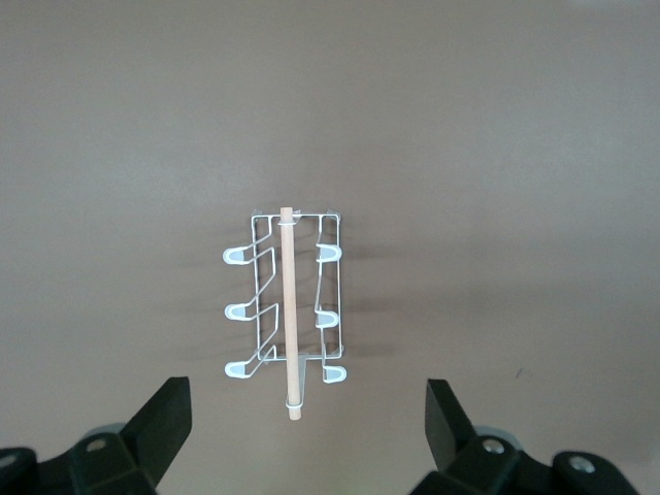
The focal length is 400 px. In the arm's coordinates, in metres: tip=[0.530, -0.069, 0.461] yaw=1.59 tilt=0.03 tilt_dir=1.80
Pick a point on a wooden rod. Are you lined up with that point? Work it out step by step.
Wooden rod: pixel (285, 211)
Spot straight below the gripper: (319, 268)
Offset right in the image: about -0.033 m
Offset up in the image: about 0.085 m
Image right, in the arm's axes = (cos(yaw), sin(yaw)) = (cos(1.59), sin(1.59)) = (-0.019, 1.000)
Image up, in the arm's axes = (-sin(yaw), cos(yaw)) = (-1.000, -0.019)
Move = offset right * image right + offset up * image up = -0.033 * (-0.019, 1.000) + 0.085 * (-1.000, -0.019) = (-0.084, -0.035) m
New position = tip + move = (0.530, -0.069) + (-0.084, -0.035) = (0.446, -0.104) m
Length of the move = sqrt((-0.084)^2 + (-0.035)^2) = 0.091 m
Lined up (within 0.02 m)? 0.091 >= 0.02, so no
